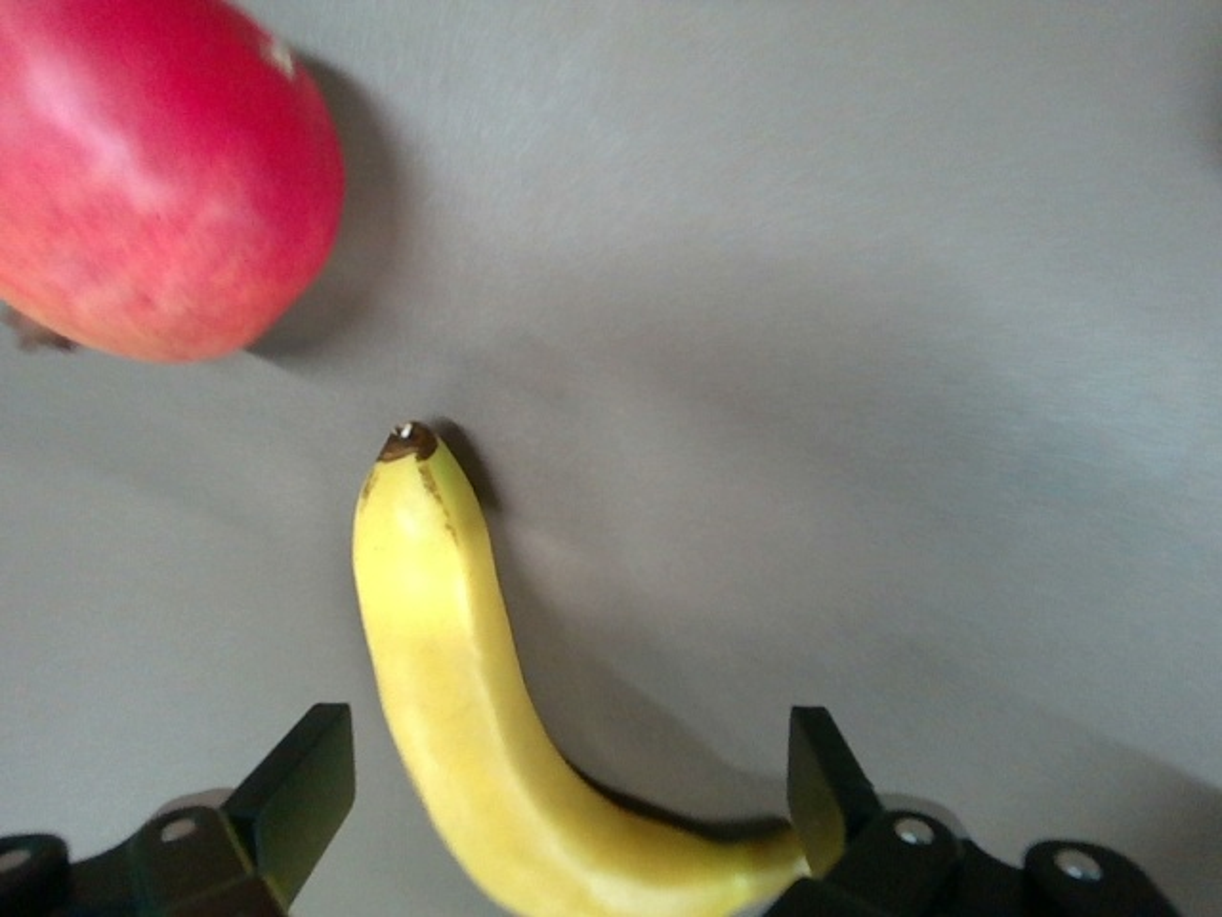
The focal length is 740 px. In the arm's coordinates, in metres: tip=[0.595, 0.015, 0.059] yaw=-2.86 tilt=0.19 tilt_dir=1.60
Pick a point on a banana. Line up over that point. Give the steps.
Banana: pixel (531, 831)
Going straight down, the gripper lands at: (593, 610)
Error right in the image ≈ -0.017 m
Error up in the image ≈ -0.052 m
Image right, in the arm's axes = (cos(yaw), sin(yaw)) = (cos(-2.86), sin(-2.86)) = (-0.961, -0.278)
Image up, in the arm's axes = (-sin(yaw), cos(yaw)) = (0.278, -0.961)
Move = error right × image right + error up × image up = -0.017 × (-0.961, -0.278) + (-0.052) × (0.278, -0.961) = (0.002, 0.055) m
Goal = tip + move = (0.595, 0.015) + (0.002, 0.055) = (0.597, 0.070) m
Length of the move = √(0.002² + 0.055²) = 0.055 m
Lined up to begin with (within 0.02 m)? 0.055 ≥ 0.02, so no
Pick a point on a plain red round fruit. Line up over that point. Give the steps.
Plain red round fruit: pixel (172, 161)
Going straight down, the gripper lands at: (593, 610)
Error right in the image ≈ -0.067 m
Error up in the image ≈ 0.124 m
Image right, in the arm's axes = (cos(yaw), sin(yaw)) = (cos(-2.86), sin(-2.86)) = (-0.961, -0.278)
Image up, in the arm's axes = (-sin(yaw), cos(yaw)) = (0.278, -0.961)
Move = error right × image right + error up × image up = -0.067 × (-0.961, -0.278) + 0.124 × (0.278, -0.961) = (0.099, -0.101) m
Goal = tip + move = (0.595, 0.015) + (0.099, -0.101) = (0.694, -0.086) m
Length of the move = √(0.099² + (-0.101)²) = 0.141 m
Lined up to begin with (within 0.02 m)? 0.141 ≥ 0.02, so no
